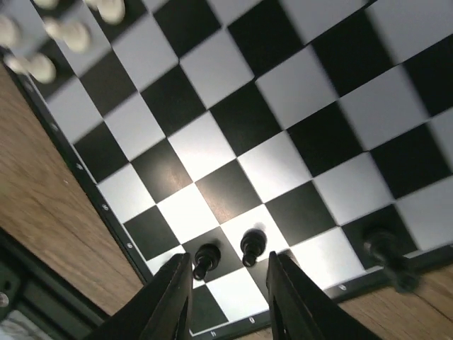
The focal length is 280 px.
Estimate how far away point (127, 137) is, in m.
0.176
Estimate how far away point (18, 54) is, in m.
0.180
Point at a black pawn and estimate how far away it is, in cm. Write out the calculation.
Position in the image: (253, 241)
Edge pixels: (253, 229), (253, 265)
Apparent size = 265 − 229 = 36 px
True size ≈ 2.1 cm
Distance from the camera = focal length × true size / apparent size = 280 × 2.1 / 36 = 16.3 cm
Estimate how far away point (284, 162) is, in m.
0.157
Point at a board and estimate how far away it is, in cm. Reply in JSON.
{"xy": [209, 120], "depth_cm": 16.1}
